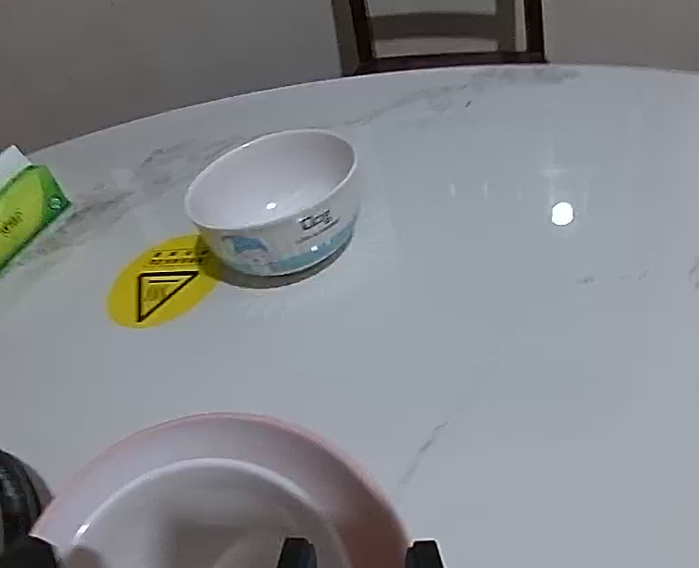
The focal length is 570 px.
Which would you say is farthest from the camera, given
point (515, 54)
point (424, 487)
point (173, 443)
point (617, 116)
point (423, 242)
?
point (515, 54)

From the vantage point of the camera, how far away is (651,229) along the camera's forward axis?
0.35m

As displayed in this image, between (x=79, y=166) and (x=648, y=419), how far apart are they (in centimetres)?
64.7

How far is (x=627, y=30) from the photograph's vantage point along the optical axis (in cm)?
101.7

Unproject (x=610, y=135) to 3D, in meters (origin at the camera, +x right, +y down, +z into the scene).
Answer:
(0.220, -0.137, 0.445)

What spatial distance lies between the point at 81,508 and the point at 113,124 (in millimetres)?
1288

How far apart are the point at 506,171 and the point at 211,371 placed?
0.863ft

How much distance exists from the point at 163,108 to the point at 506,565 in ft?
4.19

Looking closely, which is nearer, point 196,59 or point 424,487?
point 424,487

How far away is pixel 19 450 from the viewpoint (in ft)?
1.05

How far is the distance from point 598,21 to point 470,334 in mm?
1026

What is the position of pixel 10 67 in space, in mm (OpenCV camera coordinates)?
(-823, -584, 1169)

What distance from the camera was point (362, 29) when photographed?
1.00 meters

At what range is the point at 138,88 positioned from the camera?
1.22 meters

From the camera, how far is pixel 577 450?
0.806 feet

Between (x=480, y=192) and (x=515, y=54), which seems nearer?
(x=480, y=192)

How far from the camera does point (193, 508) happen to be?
196mm

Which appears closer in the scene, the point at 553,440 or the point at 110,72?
the point at 553,440

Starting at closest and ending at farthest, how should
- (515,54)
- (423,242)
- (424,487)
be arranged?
(424,487) < (423,242) < (515,54)

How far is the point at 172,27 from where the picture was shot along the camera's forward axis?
1120 millimetres

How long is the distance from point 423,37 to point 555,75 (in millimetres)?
641

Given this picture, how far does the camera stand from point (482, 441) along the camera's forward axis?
261mm

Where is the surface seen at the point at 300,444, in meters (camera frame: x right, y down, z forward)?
(-0.017, 0.053, 0.184)
